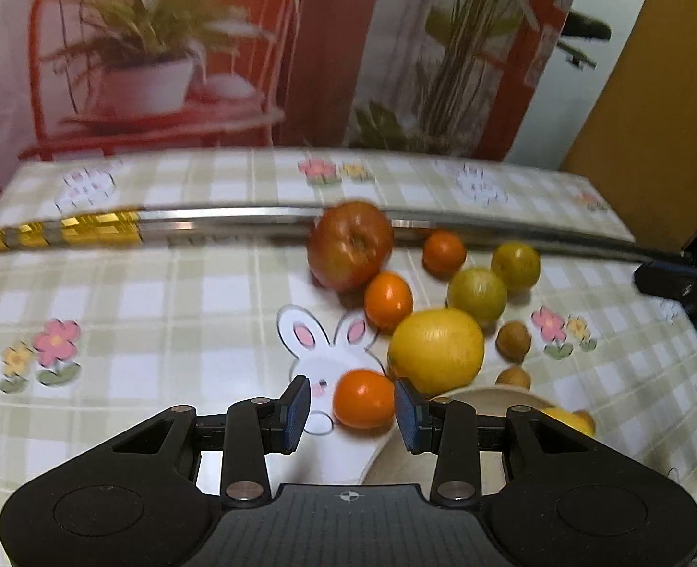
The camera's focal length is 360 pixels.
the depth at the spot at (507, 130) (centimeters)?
65.9 centimeters
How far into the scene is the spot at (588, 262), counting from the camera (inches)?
14.7 inches
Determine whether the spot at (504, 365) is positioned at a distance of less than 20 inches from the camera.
yes
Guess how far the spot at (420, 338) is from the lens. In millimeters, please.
206 millimeters
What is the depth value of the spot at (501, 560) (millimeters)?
38 millimeters
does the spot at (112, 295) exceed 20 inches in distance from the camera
no
